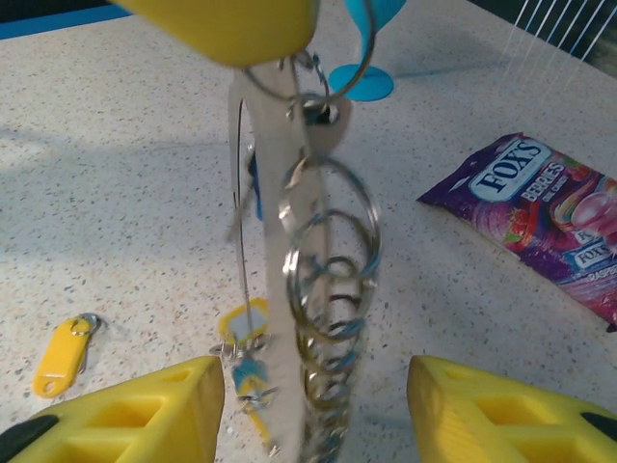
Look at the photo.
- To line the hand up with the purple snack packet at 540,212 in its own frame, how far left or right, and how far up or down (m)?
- 0.173 m right / 0.038 m down
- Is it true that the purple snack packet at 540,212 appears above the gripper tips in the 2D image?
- yes
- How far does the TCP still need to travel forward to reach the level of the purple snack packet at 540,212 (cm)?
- 19.5 cm
